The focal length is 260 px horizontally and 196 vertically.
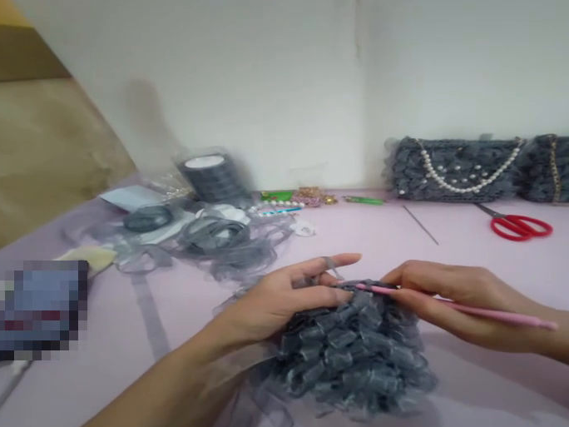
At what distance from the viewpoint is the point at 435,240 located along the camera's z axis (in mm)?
374

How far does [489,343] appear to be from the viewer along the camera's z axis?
13.9 cm

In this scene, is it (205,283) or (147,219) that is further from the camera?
(147,219)

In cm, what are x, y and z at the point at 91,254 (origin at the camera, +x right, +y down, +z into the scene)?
(-31.0, 9.3, 47.3)

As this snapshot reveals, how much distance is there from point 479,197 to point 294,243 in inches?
14.27

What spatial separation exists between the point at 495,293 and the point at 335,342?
0.113 m

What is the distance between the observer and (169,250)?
462mm

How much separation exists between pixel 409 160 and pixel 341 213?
0.170 meters

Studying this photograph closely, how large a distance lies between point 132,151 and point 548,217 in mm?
792

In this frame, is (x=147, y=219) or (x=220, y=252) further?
(x=147, y=219)

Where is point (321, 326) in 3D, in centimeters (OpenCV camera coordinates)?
(2.5, 10.3, 16.5)

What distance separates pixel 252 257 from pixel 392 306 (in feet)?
0.808

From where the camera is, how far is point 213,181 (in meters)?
0.531

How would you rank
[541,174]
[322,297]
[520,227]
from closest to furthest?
[322,297] → [520,227] → [541,174]

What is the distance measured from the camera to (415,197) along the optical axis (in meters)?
0.474

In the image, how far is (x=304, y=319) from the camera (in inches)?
7.47

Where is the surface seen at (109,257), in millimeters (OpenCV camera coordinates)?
(-282, 99, 468)

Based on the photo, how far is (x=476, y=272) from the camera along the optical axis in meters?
0.157

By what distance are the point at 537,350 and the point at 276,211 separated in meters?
0.447

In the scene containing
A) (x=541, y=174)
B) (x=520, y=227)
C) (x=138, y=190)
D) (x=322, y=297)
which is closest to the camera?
(x=322, y=297)

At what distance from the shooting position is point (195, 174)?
521mm

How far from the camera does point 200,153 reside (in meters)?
0.568

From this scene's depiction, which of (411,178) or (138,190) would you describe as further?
(138,190)
